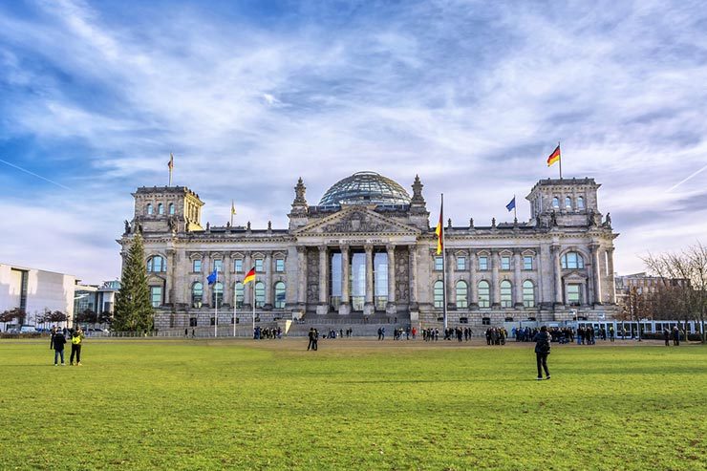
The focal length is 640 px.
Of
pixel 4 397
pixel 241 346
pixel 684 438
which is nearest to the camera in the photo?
pixel 684 438

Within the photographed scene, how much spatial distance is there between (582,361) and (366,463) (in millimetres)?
25214

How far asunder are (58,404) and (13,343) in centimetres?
4751

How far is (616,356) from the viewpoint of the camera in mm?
36312

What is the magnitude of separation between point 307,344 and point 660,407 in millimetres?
41536

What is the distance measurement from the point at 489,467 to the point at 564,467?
3.87 ft

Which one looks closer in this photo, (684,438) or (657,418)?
(684,438)

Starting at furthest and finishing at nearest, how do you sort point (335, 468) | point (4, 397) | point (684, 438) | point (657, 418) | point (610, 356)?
point (610, 356) > point (4, 397) > point (657, 418) > point (684, 438) > point (335, 468)

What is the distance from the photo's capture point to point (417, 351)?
43.6m

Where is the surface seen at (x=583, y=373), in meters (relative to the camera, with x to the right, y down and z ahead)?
(9.32, 5.58, 25.92)

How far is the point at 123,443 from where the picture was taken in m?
11.9

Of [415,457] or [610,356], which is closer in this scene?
[415,457]

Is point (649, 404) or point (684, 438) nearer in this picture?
point (684, 438)

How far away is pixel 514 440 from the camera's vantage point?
12.1 meters

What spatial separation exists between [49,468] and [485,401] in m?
11.0

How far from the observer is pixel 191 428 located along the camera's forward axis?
43.9 ft

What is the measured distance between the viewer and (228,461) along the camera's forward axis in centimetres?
1059

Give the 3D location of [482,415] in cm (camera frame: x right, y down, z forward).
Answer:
(302, 422, 1500)

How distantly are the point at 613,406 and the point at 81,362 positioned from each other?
2571cm

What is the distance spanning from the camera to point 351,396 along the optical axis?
18219 mm

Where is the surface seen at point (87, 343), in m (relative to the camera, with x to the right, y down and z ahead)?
(-23.57, 9.56, 56.59)

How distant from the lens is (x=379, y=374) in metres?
25.0

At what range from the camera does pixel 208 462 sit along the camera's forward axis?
1054 cm
